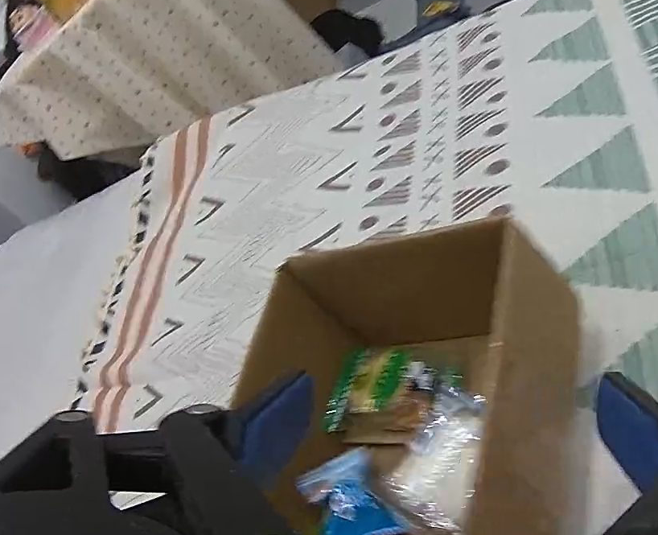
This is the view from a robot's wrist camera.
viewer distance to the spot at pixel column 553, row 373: 25.2 centimeters
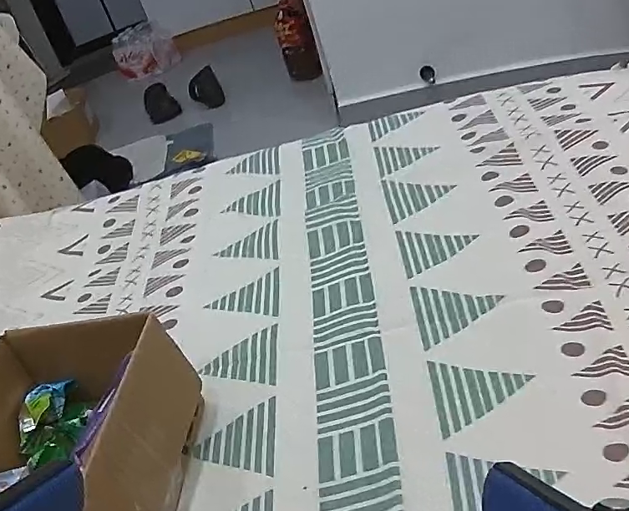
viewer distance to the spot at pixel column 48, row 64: 322.3 centimeters
